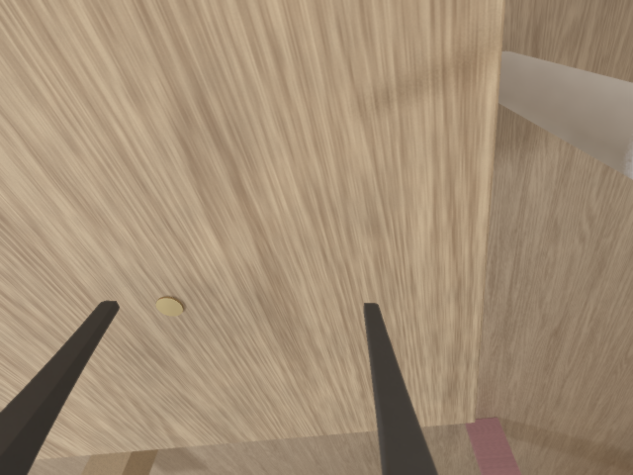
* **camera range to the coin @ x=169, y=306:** 10 inches.
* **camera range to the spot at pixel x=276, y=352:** 11 inches.
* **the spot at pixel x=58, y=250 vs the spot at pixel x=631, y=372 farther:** The spot at pixel x=631, y=372.
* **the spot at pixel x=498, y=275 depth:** 41 inches.
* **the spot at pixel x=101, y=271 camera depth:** 9 inches.
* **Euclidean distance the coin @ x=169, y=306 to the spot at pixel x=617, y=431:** 91 inches.
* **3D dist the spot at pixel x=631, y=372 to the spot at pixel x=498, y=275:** 34 inches.
